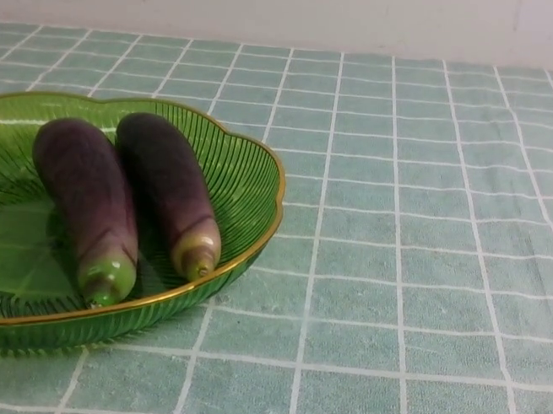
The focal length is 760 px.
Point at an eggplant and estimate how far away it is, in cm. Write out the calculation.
Pixel: (75, 158)
Endpoints: (63, 219), (132, 194)
Span in pixels = √((132 − 63)² + (219 − 194)²) = 73 px
Real span ≈ 3.7 cm
Distance from the camera = focal length × real span ÷ span in pixels = 760 × 3.7 ÷ 73 = 38.5 cm
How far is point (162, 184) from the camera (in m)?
0.423
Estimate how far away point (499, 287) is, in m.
0.424
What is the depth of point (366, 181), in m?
0.523
